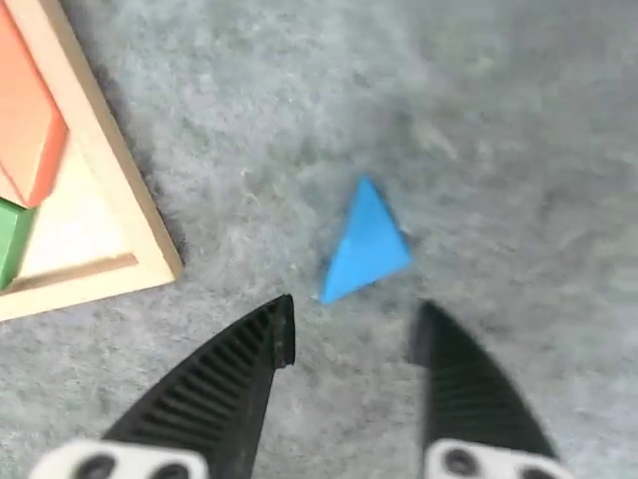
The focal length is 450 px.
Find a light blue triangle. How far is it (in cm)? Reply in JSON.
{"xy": [368, 244], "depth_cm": 15.9}
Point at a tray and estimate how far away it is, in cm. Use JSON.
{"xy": [95, 165], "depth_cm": 14.9}
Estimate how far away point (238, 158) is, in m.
0.151
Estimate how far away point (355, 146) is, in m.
0.148
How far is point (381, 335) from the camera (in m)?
0.181
